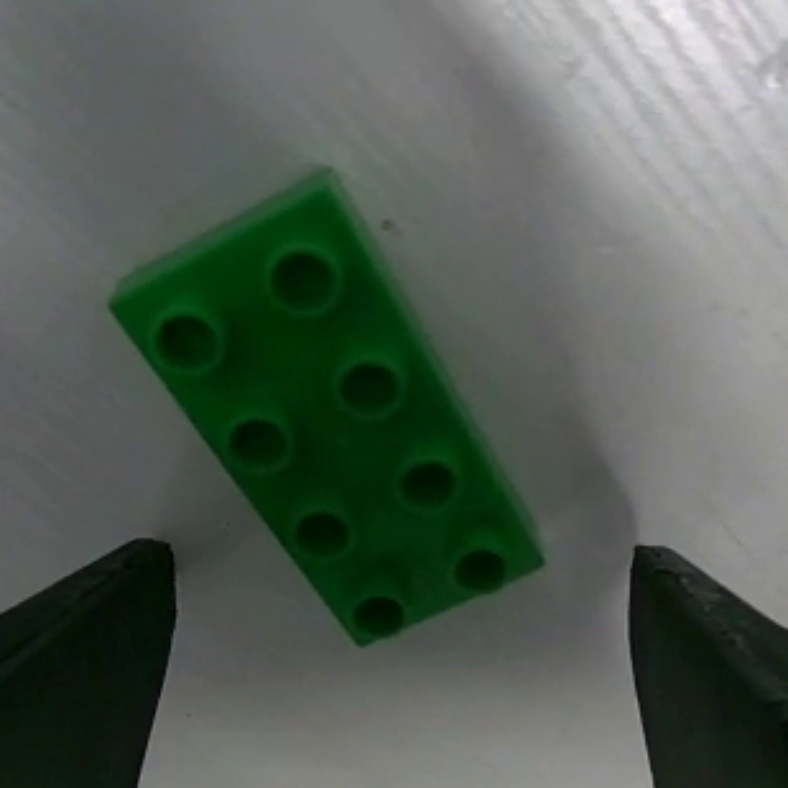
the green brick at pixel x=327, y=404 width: 3 centimeters.
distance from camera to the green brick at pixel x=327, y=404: 13 centimeters.
